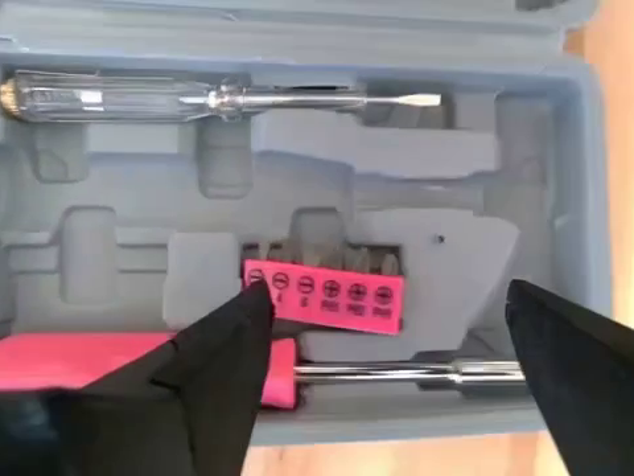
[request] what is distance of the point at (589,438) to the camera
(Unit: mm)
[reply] The point at (589,438) sits about 71 millimeters away.
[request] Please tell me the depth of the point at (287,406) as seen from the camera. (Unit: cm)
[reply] About 14.4 centimeters.
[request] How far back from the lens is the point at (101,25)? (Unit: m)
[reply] About 0.141 meters from the camera.
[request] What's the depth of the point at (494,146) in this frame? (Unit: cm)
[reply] Roughly 15.0 centimeters from the viewpoint.
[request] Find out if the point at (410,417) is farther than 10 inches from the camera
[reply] no
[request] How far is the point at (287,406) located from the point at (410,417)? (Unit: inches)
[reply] About 1.7 inches, straight-line.
